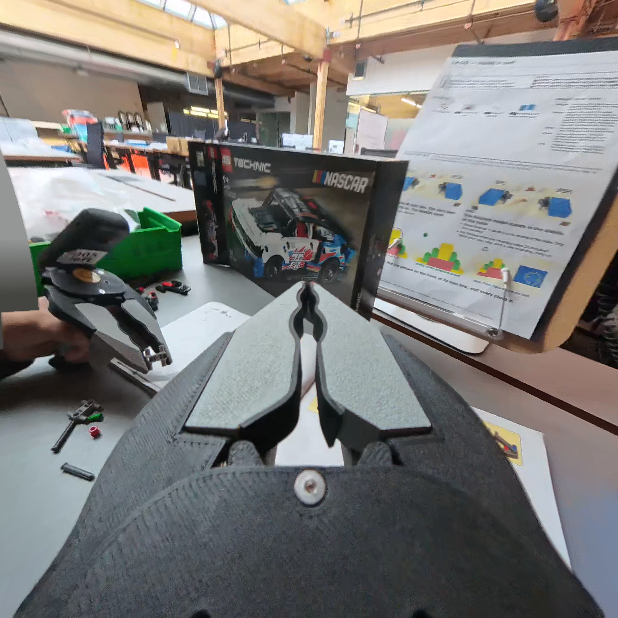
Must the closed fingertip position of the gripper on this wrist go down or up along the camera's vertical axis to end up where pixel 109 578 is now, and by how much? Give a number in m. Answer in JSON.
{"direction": "down", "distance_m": 0.055}

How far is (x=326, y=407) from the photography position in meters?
0.07

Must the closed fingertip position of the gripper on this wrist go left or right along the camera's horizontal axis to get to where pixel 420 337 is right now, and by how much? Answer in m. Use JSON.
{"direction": "right", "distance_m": 0.198}

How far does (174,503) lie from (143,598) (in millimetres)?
12

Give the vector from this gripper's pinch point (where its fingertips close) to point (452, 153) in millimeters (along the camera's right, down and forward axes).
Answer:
(232, -237, 265)

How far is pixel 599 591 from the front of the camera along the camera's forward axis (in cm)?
19.3

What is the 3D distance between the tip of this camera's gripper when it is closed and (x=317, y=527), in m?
0.12

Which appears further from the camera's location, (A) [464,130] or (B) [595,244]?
(A) [464,130]

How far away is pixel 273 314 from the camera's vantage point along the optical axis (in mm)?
106

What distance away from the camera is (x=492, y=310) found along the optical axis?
363mm

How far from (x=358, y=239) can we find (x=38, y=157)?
10.578ft

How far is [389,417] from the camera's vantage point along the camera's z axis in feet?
0.22

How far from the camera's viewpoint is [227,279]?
58.8cm

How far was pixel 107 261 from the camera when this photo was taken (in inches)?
19.58

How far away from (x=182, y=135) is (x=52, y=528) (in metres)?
5.52

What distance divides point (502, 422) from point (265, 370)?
1.164 ft

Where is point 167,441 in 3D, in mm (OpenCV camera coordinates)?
(-33, 31, 61)

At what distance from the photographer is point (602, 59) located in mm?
368

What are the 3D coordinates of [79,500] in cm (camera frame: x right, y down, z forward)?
(-19.4, 16.2, 21.9)

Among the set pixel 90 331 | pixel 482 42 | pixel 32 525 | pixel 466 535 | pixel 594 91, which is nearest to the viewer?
pixel 466 535

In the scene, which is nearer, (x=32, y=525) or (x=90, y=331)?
(x=32, y=525)

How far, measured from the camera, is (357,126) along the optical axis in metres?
3.62

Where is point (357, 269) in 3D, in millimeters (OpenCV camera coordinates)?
(67, -54, 357)

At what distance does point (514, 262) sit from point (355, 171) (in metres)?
0.26

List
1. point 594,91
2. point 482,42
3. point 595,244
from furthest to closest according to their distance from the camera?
point 482,42, point 594,91, point 595,244

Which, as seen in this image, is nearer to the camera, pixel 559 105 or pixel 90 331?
pixel 90 331

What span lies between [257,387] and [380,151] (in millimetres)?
4274
